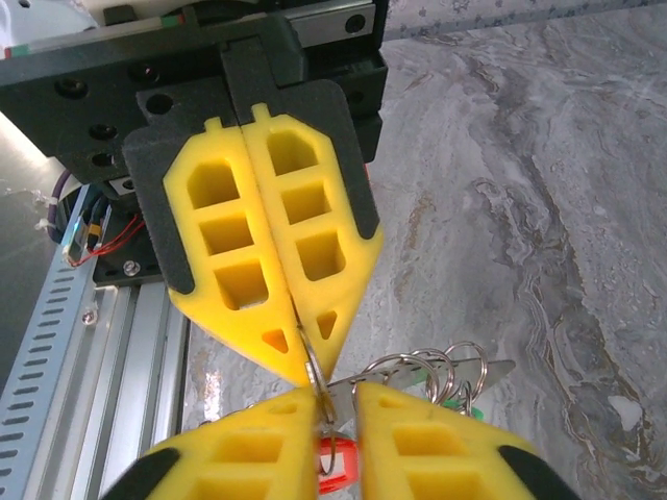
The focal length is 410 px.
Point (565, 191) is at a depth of 37.9 centimetres.
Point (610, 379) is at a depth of 27.3 centimetres.
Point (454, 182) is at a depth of 39.7 centimetres.
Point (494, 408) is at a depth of 26.7 centimetres.
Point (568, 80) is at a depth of 48.8 centimetres.
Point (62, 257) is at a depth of 37.4 centimetres.
